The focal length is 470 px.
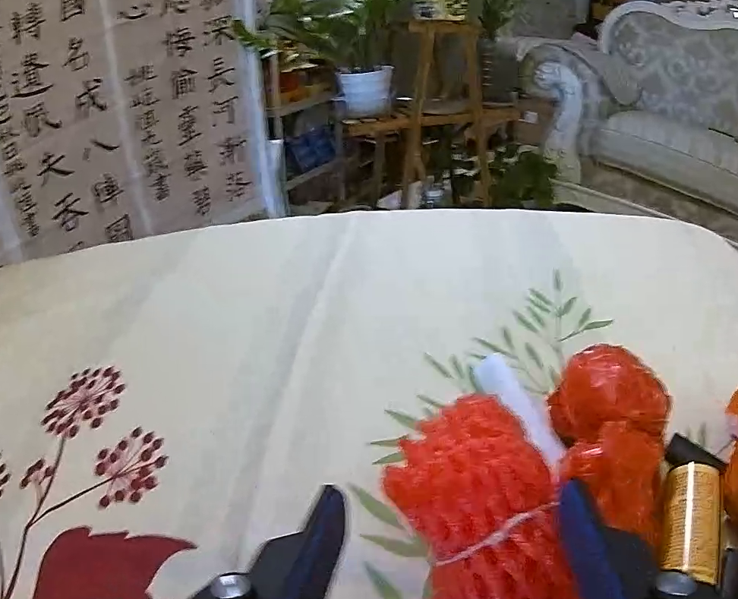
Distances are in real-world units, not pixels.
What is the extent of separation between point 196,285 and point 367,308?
0.415ft

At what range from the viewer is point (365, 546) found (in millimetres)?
145

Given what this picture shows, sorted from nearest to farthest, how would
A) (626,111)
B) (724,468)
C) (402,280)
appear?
(724,468) → (402,280) → (626,111)

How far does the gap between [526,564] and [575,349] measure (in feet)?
0.479

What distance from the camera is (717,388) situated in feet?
0.601

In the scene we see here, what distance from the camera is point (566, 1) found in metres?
3.312

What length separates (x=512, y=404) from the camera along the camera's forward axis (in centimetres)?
17.6

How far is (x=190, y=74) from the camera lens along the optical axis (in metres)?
0.886

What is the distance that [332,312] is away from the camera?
0.856 feet

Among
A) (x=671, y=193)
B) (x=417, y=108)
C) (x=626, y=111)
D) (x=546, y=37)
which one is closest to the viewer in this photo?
(x=417, y=108)

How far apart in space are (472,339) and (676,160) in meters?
1.472

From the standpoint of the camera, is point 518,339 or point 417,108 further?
point 417,108

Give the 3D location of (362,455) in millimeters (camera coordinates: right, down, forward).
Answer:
(-4, 62, 179)

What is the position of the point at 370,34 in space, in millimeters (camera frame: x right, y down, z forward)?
(-27, -761, 1181)

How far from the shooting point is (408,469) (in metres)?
0.115

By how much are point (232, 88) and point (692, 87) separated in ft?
6.021

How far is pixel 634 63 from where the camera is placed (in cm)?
170.2

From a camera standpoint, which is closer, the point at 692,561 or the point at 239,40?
the point at 692,561

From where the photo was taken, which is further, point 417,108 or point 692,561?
point 417,108

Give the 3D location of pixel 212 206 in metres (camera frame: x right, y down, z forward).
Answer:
(-0.379, -0.231, 1.064)

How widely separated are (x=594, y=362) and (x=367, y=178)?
159.6cm

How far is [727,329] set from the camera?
220mm

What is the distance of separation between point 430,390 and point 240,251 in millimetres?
195
